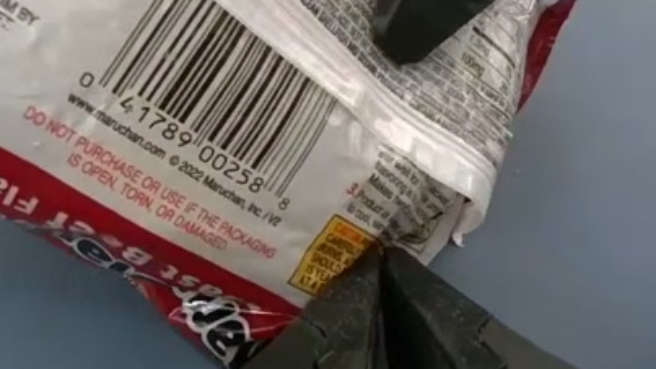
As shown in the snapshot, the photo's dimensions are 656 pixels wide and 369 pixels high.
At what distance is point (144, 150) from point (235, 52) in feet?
0.068

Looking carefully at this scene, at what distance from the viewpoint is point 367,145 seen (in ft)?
0.292

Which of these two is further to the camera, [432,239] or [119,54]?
[432,239]

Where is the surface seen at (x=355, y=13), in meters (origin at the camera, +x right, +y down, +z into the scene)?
(0.005, -0.030, 0.092)

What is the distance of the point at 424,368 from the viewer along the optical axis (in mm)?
73

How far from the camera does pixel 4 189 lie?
79mm

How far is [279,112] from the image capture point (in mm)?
84

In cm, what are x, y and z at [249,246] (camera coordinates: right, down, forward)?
(-1.3, 1.1, 9.0)

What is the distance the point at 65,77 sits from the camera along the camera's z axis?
7.5 centimetres

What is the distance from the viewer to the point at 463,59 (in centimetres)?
10.6

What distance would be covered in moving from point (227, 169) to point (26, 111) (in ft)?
0.098

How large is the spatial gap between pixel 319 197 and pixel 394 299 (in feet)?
0.069

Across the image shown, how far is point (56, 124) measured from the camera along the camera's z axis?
0.076 meters

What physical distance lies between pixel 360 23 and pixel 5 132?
0.059m

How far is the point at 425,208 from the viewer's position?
0.098m

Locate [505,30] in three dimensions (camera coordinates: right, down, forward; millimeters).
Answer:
(38, -33, 113)

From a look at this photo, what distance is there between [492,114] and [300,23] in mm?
46

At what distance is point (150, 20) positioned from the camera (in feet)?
0.251
